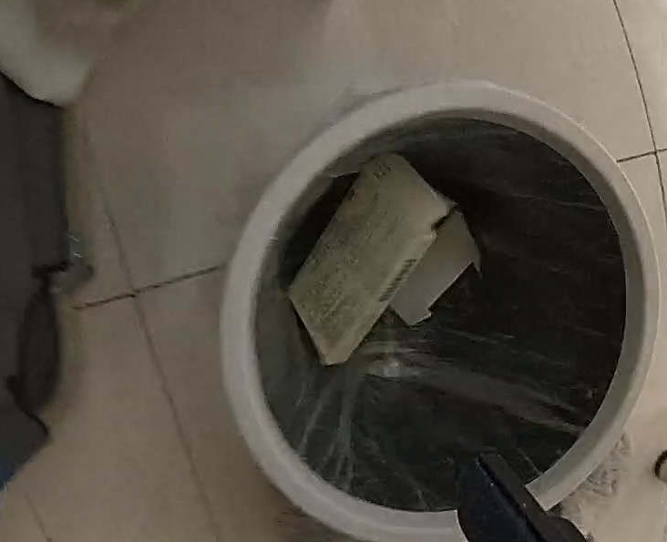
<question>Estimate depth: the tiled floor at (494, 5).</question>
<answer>50.8 centimeters</answer>
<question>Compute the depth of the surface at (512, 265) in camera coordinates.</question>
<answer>40.2 centimeters</answer>
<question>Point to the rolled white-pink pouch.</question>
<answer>can't see any rolled white-pink pouch</answer>
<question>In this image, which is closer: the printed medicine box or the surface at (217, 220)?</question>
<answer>the printed medicine box</answer>
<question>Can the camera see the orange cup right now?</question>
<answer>no</answer>
